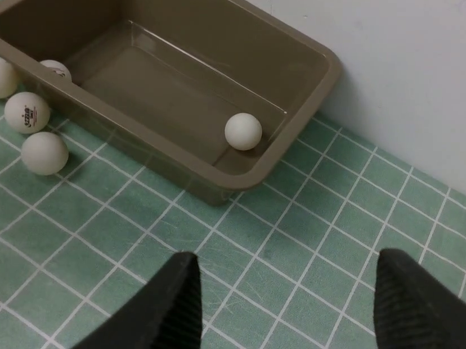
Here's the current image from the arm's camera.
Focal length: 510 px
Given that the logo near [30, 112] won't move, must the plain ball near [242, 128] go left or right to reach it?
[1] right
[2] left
[2]
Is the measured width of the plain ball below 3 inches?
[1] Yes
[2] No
[1]
